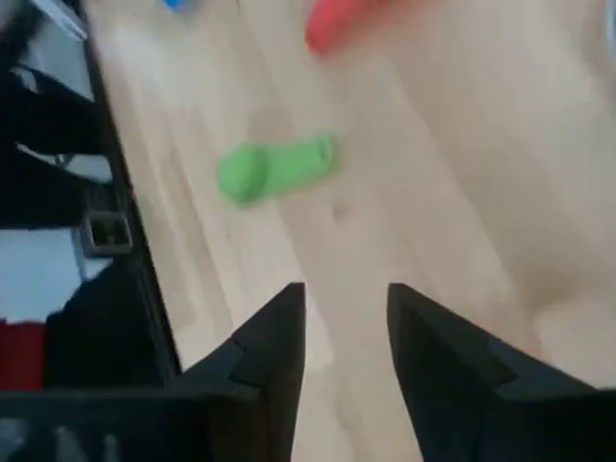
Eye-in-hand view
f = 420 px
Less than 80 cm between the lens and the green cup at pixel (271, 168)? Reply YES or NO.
YES
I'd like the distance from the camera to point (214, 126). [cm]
Around 41.8 cm
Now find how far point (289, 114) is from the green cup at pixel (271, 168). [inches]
Around 1.9 in
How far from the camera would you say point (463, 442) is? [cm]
Around 6.7 cm
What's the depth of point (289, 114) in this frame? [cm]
Around 36.1 cm
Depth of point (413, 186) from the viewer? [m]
Around 0.291 m
